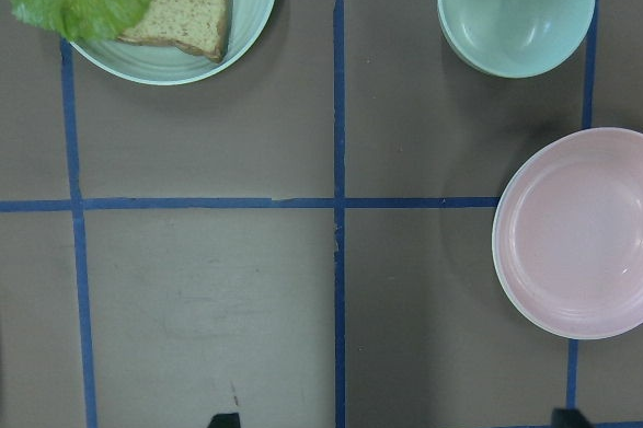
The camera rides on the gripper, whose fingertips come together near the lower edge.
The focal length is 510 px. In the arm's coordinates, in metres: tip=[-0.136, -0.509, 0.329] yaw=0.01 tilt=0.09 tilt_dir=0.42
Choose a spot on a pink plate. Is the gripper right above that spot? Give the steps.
Pink plate: pixel (595, 233)
Going straight down, the gripper lands at: (340, 273)
Error right in the image ≈ 0.253 m
Error up in the image ≈ 0.032 m
Image right, in the arm's axes = (cos(yaw), sin(yaw)) = (cos(0.01), sin(0.01)) = (1.000, 0.010)
Image up, in the arm's axes = (-sin(yaw), cos(yaw)) = (-0.010, 1.000)
Move = error right × image right + error up × image up = 0.253 × (1.000, 0.010) + 0.032 × (-0.010, 1.000) = (0.253, 0.035) m
Goal = tip + move = (-0.136, -0.509) + (0.253, 0.035) = (0.117, -0.474) m
Length of the move = √(0.253² + 0.035²) = 0.255 m
Lined up (within 0.02 m)? 0.255 ≥ 0.02, so no
